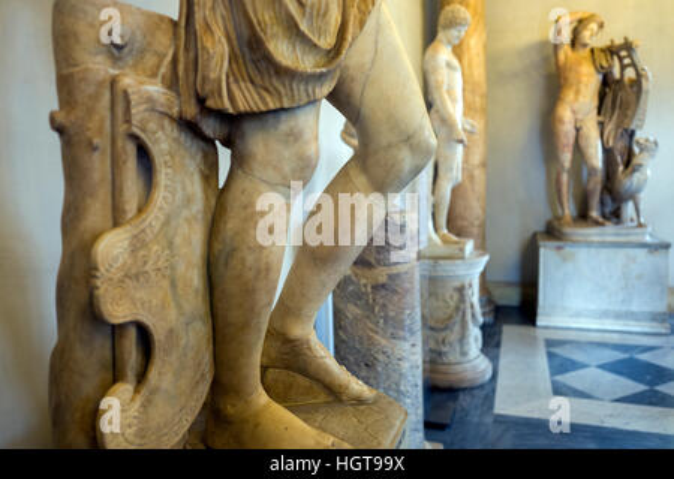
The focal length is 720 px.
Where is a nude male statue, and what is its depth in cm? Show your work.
Location: (445, 116)
Opposite edges: (439, 244), (451, 5)
Size in the image = √((451 − 439)² + (244 − 5)²) = 239 px
Physical size ≈ 161.7 cm
Distance = focal length × physical size ÷ size in the image = 720 × 161.7 ÷ 239 = 487.1 cm
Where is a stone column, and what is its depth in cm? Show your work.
Location: (385, 328)
Opposite edges: (388, 217), (406, 445)
Size in the image = √((406 − 388)² + (445 − 217)²) = 229 px
Physical size ≈ 105.2 cm
Distance = focal length × physical size ÷ size in the image = 720 × 105.2 ÷ 229 = 330.8 cm
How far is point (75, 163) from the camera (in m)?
2.054
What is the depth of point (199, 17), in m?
2.101
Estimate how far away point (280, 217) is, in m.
2.185
